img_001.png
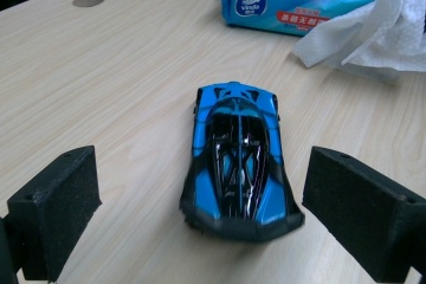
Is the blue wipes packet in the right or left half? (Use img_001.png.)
Right.

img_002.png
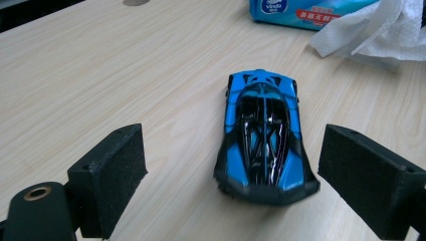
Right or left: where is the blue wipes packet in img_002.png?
Right.

